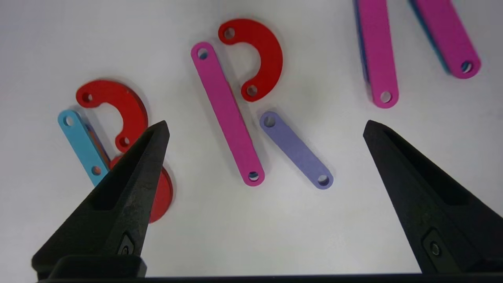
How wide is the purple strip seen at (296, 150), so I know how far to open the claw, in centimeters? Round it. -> 2 cm
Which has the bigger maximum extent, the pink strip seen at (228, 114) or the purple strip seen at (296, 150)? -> The pink strip
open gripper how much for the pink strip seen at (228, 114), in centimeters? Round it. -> 2 cm
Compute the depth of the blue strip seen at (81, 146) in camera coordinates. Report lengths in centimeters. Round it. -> 23 cm
